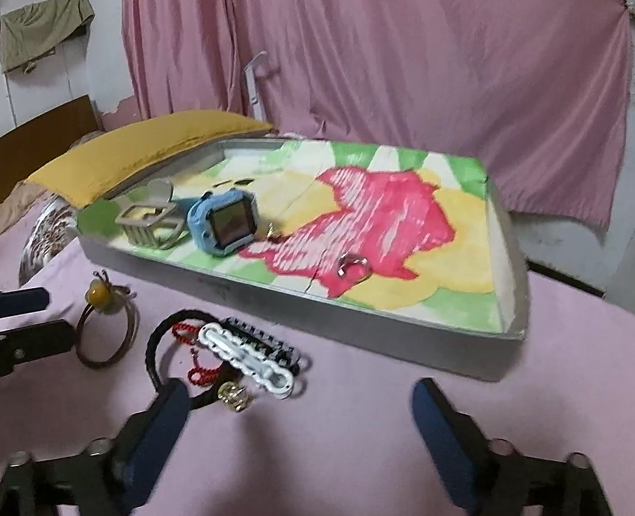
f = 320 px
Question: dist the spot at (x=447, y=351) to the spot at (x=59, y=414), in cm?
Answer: 22 centimetres

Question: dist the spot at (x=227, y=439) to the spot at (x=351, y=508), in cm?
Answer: 6 centimetres

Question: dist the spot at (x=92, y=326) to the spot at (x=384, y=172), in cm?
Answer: 31 centimetres

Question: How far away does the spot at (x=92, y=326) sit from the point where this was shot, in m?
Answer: 0.18 metres

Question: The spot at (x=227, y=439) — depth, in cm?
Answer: 12 centimetres

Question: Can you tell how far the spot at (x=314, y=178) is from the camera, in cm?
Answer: 34 centimetres

